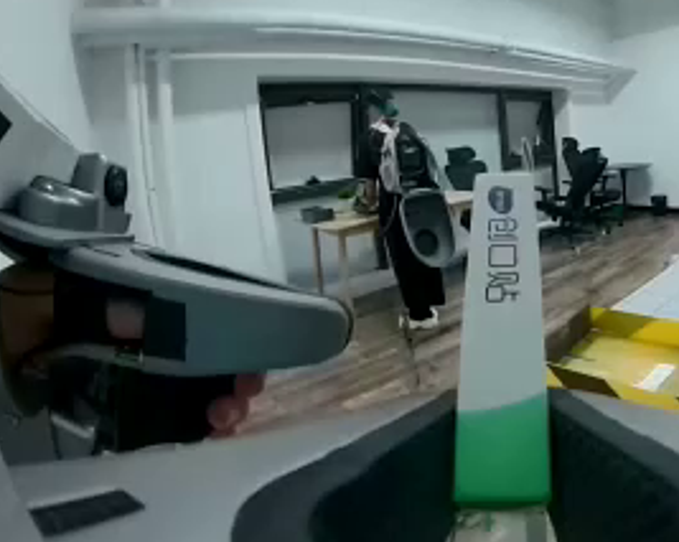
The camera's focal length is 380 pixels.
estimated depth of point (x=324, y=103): 3.25 m
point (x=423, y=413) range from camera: 0.09 m
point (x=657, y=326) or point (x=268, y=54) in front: point (x=657, y=326)
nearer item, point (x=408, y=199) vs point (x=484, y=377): point (x=484, y=377)
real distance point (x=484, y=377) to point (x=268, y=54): 3.14 m
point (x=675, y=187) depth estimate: 3.29 m
